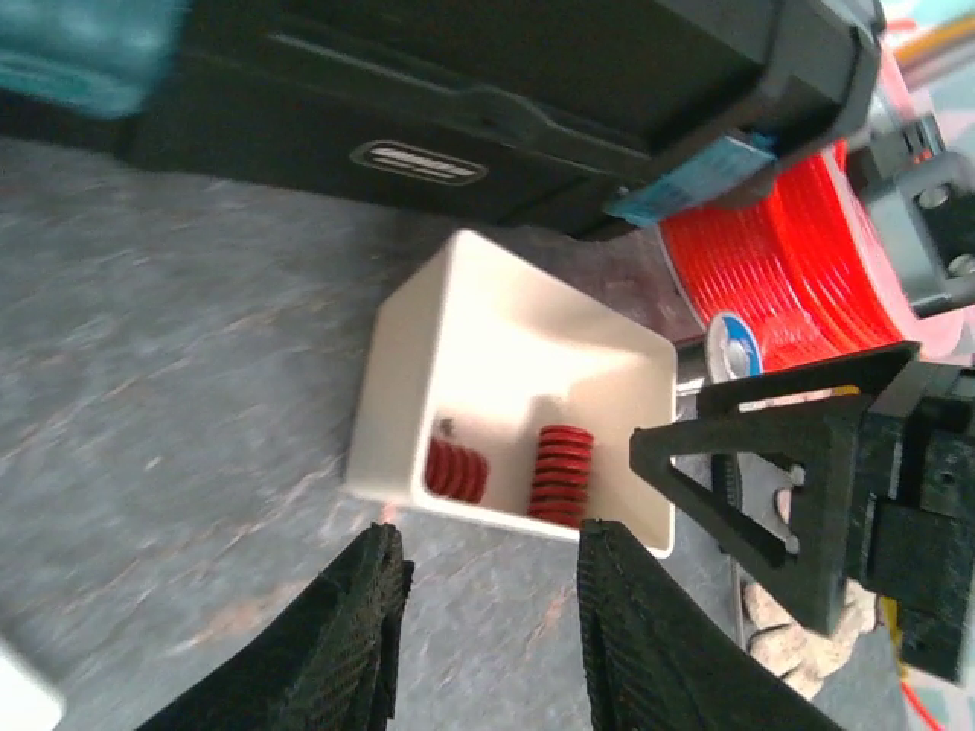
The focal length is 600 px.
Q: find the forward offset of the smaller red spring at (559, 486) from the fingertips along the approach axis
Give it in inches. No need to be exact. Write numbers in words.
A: Seven inches.
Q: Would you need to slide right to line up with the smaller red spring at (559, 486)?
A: Yep.
